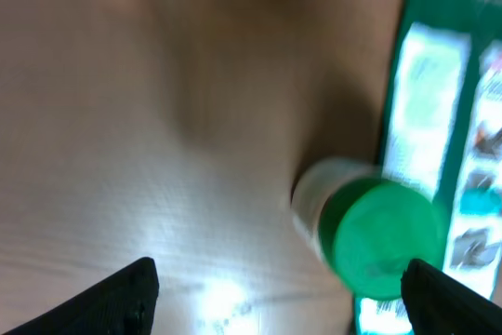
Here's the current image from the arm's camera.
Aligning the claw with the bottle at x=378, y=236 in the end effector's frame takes 5 centimetres right and 3 centimetres down.
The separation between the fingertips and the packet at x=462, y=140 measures 21 centimetres.
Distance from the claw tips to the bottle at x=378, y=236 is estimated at 8 centimetres.
